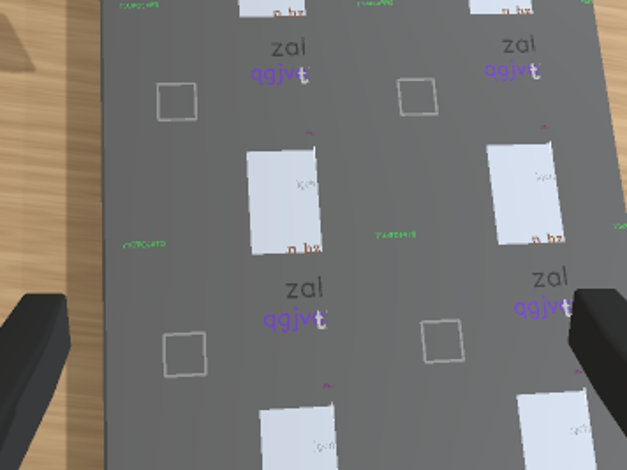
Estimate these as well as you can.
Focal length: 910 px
lateral gap from the gripper to the book at (360,254)	1.9 centimetres to the right
the spot at pixel (451,229) left/right of gripper	right
gripper approach offset of the book at (360,254)	9.5 centimetres
fingertip plane to the spot at pixel (451,229)	10.2 centimetres
